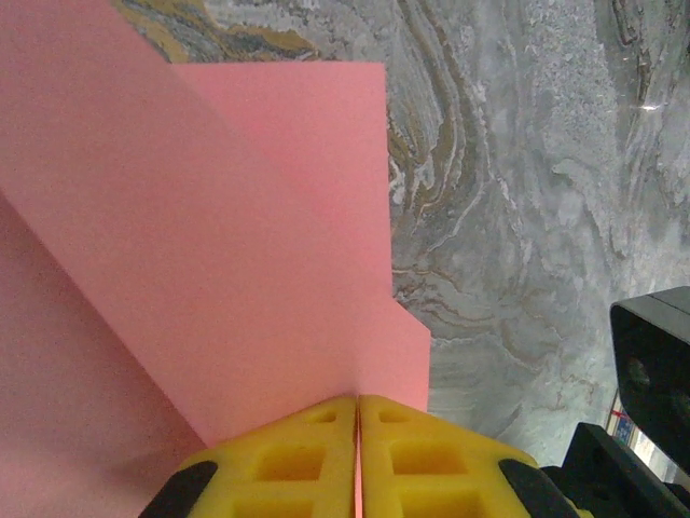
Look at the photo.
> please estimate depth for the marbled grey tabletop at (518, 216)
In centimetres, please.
14.8
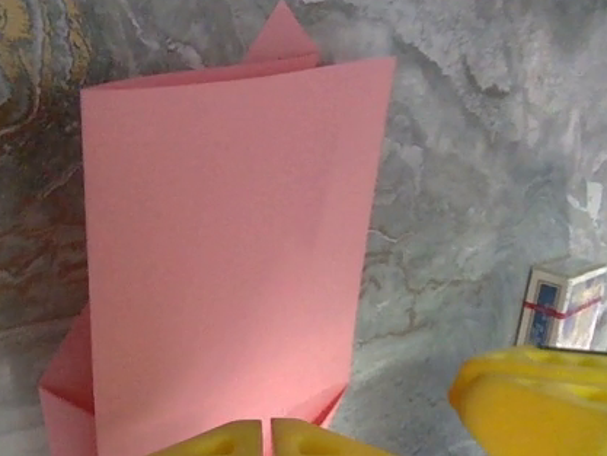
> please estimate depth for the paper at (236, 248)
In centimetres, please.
12.0
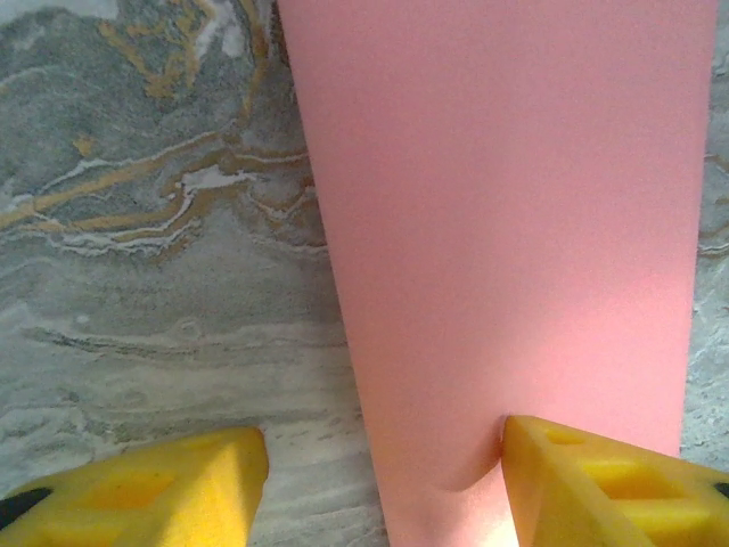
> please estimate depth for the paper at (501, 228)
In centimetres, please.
9.0
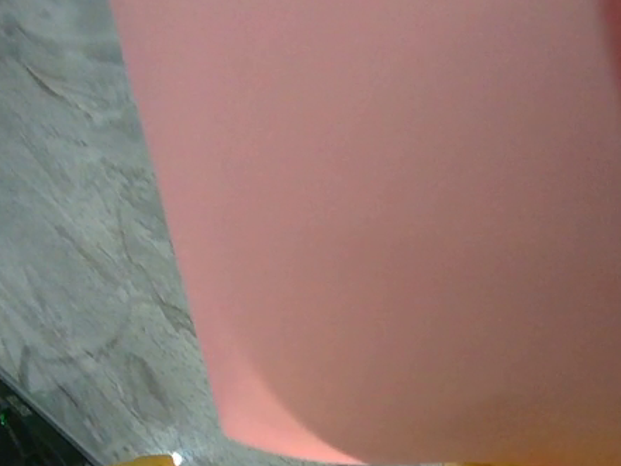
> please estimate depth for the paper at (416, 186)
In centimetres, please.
7.8
